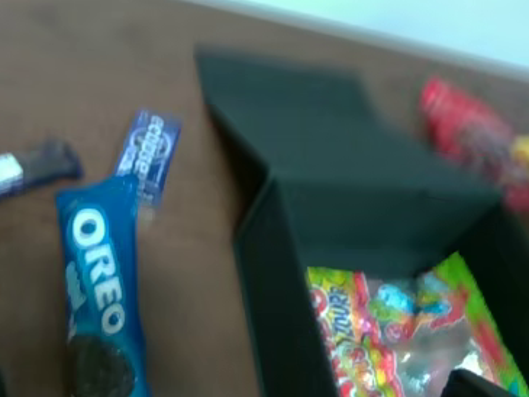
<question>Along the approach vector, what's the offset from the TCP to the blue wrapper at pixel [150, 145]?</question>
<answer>The blue wrapper at pixel [150, 145]: 27.6 centimeters.</answer>
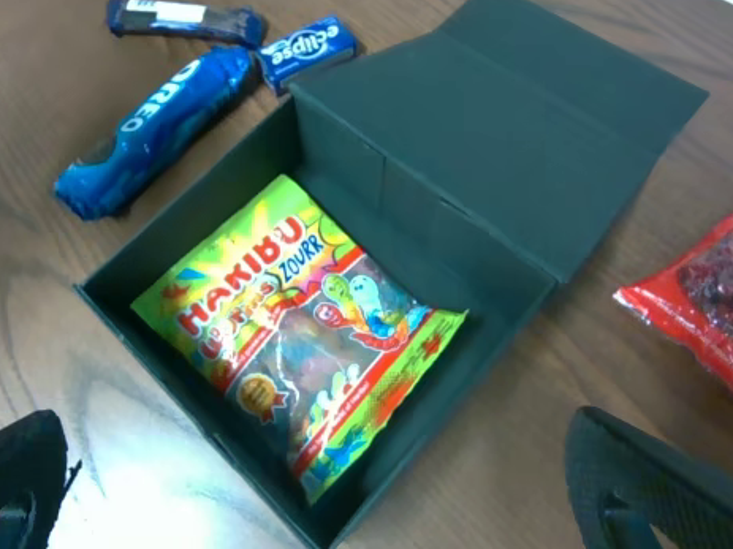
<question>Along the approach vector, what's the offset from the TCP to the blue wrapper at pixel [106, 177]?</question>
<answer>The blue wrapper at pixel [106, 177]: 28.9 centimeters.</answer>
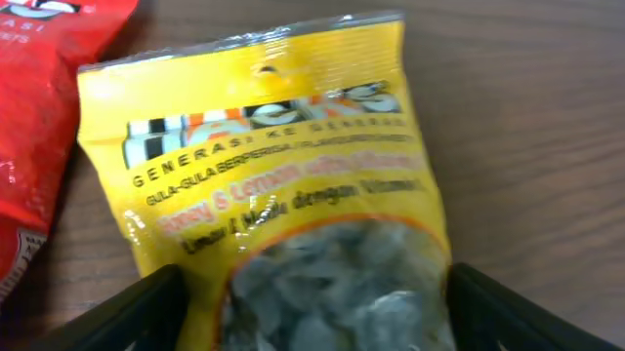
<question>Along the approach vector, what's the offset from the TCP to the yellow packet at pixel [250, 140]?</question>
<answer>The yellow packet at pixel [250, 140]: 1.0 centimeters.</answer>
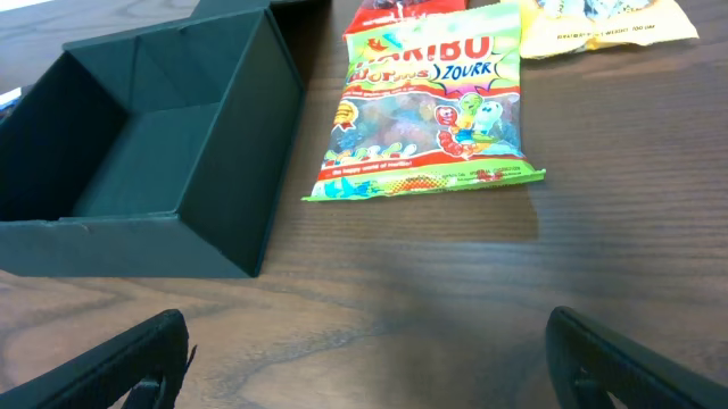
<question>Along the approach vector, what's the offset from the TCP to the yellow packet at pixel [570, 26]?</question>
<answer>The yellow packet at pixel [570, 26]: 21.9 centimeters.</answer>
